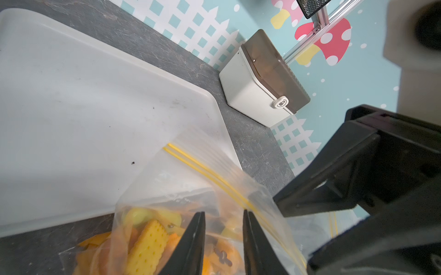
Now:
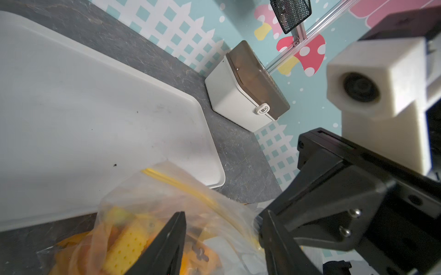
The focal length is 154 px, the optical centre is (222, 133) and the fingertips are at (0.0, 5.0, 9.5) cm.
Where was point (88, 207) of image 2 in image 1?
[108, 207]
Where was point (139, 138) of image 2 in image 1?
[156, 135]
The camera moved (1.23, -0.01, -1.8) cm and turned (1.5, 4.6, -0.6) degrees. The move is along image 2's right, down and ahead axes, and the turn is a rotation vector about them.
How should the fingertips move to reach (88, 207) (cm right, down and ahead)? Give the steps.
Match in image 1: (108, 207)
Lens distortion: small
Without the rotation = (108, 207) rotated by (-1.5, -4.6, 0.6) degrees = (85, 216)
Parallax in y = 216 - 207 = 9 px, too small to triangulate
Depth by eye: about 17.7 cm
Right of the camera: about -15.4 cm
Down from the camera: about 8.0 cm
Offset = (right, down, depth) - fingertips = (-15.4, 8.0, 17.7) - (0.0, 5.0, 9.5) = (-15.4, 3.0, 8.2) cm
Between the fingers? no
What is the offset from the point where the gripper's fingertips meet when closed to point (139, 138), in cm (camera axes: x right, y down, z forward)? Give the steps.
Match in image 1: (156, 135)
Lens distortion: small
Without the rotation = (156, 135) rotated by (-1.5, -4.6, 0.6) degrees = (141, 138)
Parallax in x = 141 - 139 = 2 px, too small to triangulate
Depth by eye: about 27.4 cm
Right of the camera = (x - centre x) * depth / focal length = (139 - 222) * 27.4 / 154 = -14.8 cm
Down from the camera = (y - centre y) * depth / focal length = (138 - 133) * 27.4 / 154 = 0.9 cm
Offset = (right, down, depth) - fingertips = (-14.8, 0.9, 27.4) - (0.0, 5.0, 9.5) = (-14.8, -4.1, 17.9) cm
Between the fingers? no
